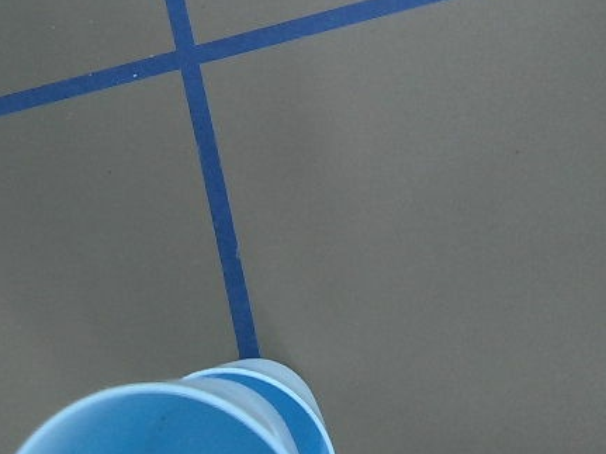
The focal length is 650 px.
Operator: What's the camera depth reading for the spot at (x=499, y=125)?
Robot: The estimated depth of the spot at (x=499, y=125) from the camera is 312 mm.
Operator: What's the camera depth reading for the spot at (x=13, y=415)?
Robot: The estimated depth of the spot at (x=13, y=415) from the camera is 322 mm.
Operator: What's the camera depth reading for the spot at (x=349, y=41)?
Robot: The estimated depth of the spot at (x=349, y=41) from the camera is 316 mm.
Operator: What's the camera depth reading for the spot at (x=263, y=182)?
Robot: The estimated depth of the spot at (x=263, y=182) from the camera is 318 mm.
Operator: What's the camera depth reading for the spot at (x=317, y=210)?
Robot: The estimated depth of the spot at (x=317, y=210) from the camera is 316 mm.
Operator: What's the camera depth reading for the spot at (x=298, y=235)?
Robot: The estimated depth of the spot at (x=298, y=235) from the camera is 316 mm.
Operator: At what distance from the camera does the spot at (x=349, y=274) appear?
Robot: The depth of the spot at (x=349, y=274) is 315 mm.
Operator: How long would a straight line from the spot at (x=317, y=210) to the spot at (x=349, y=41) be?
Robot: Straight-line distance, the spot at (x=317, y=210) to the spot at (x=349, y=41): 85 mm.
